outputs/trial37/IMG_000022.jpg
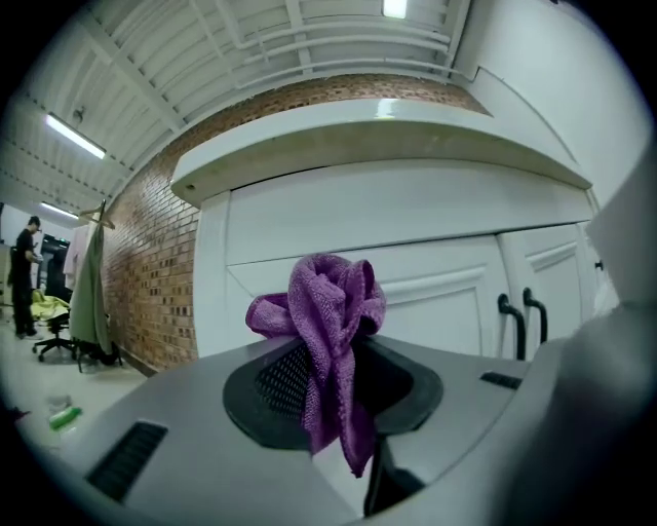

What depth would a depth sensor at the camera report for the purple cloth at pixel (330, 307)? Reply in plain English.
From the viewpoint of this photo, the purple cloth at pixel (330, 307) is 95 mm away.
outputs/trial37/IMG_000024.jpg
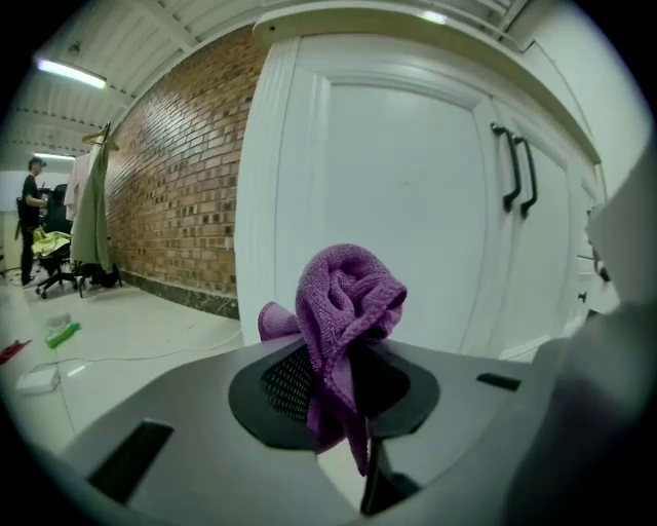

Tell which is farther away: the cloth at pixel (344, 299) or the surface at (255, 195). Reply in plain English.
When the cloth at pixel (344, 299) and the surface at (255, 195) are compared by camera distance, the farther is the surface at (255, 195).
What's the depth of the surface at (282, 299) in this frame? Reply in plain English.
The distance between the lens and the surface at (282, 299) is 164 mm.
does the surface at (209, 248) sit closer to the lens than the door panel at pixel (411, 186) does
no
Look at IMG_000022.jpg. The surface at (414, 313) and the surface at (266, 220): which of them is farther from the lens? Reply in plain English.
When the surface at (414, 313) and the surface at (266, 220) are compared by camera distance, the farther is the surface at (266, 220).
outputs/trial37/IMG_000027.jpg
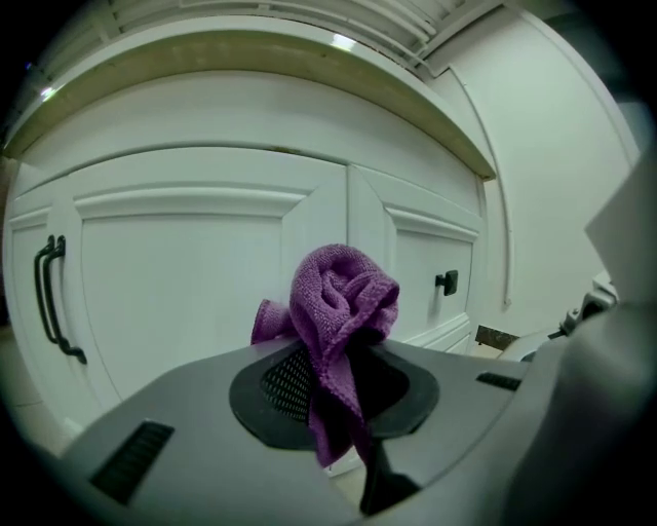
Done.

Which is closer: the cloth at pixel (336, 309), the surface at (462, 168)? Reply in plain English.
Out of the cloth at pixel (336, 309) and the surface at (462, 168), closest to the camera is the cloth at pixel (336, 309).
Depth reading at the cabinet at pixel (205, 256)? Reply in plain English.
The photo places the cabinet at pixel (205, 256) at a depth of 87 mm.
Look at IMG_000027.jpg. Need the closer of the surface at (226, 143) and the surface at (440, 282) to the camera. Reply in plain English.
Of the surface at (226, 143) and the surface at (440, 282), the one in front from the camera's view is the surface at (226, 143).
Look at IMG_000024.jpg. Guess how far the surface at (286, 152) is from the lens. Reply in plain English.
Along the camera's viewing axis, the surface at (286, 152) is 141 mm out.
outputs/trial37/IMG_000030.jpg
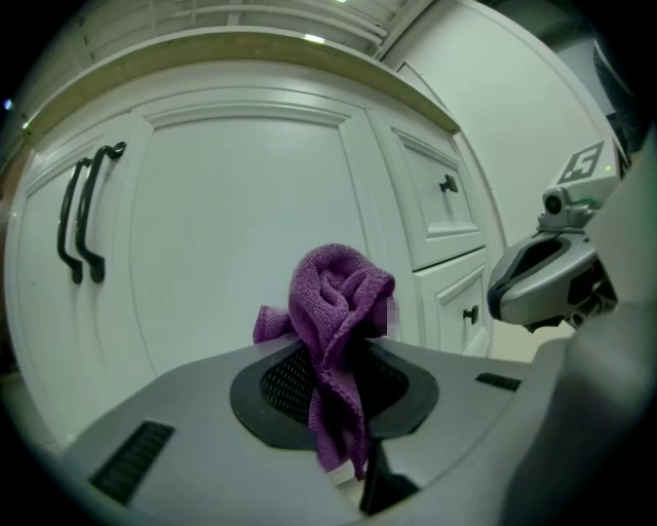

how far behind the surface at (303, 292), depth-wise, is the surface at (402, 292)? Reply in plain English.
The surface at (402, 292) sits deeper in the scene than the surface at (303, 292), by 55 mm.
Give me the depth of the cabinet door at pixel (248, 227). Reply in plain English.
The z-distance from the camera to the cabinet door at pixel (248, 227) is 100 mm.
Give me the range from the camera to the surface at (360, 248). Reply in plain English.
The photo places the surface at (360, 248) at a depth of 133 mm.
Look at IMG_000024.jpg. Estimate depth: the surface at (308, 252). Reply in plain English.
In camera coordinates, the surface at (308, 252) has a depth of 154 mm.
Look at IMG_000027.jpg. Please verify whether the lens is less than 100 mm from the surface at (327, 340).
yes
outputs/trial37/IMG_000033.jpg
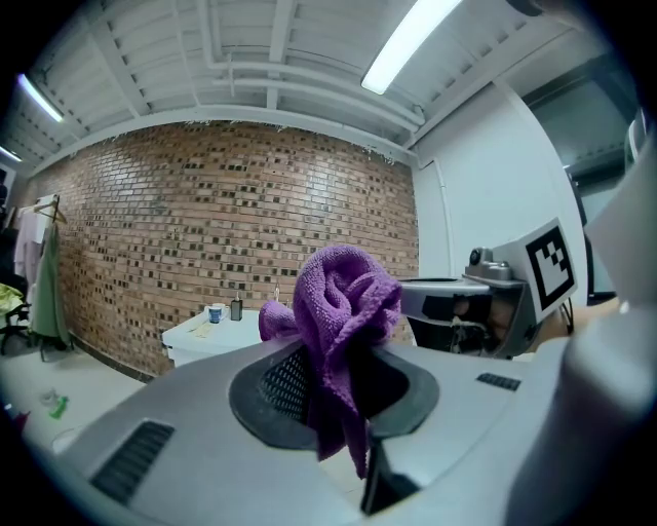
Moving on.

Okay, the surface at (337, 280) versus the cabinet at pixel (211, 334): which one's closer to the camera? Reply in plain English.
Looking at the surface at (337, 280) and the cabinet at pixel (211, 334), the camera sits closer to the surface at (337, 280).
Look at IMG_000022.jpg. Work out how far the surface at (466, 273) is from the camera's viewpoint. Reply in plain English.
The surface at (466, 273) lies at roughly 112 mm from the camera.
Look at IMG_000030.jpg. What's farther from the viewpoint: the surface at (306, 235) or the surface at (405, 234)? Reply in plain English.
Between the surface at (405, 234) and the surface at (306, 235), the one that lies farther from the camera is the surface at (405, 234).
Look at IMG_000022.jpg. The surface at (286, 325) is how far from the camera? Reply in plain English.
The estimated depth of the surface at (286, 325) from the camera is 99 mm.
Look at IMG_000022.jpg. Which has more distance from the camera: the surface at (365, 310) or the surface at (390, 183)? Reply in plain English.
Of the two, the surface at (390, 183) and the surface at (365, 310), the farther is the surface at (390, 183).
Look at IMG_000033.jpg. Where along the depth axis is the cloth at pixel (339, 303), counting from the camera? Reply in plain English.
Measured from the camera, the cloth at pixel (339, 303) is 78 mm away.
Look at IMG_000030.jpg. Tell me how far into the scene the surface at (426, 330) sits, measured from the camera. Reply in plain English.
The surface at (426, 330) is at a depth of 150 mm.
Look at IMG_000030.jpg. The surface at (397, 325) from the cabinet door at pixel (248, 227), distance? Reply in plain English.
Going straight from the surface at (397, 325) to the cabinet door at pixel (248, 227) covers 154 mm.
